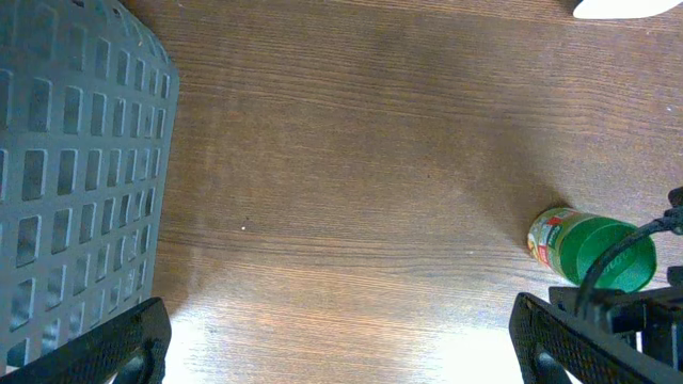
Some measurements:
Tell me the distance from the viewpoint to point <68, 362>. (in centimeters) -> 6.2 cm
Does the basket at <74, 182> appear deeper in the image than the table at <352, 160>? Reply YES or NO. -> NO
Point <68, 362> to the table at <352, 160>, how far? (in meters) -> 0.314 m
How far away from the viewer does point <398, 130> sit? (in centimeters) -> 36.0 cm
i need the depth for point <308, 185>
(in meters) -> 0.367 m
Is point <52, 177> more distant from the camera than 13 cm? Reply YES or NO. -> YES
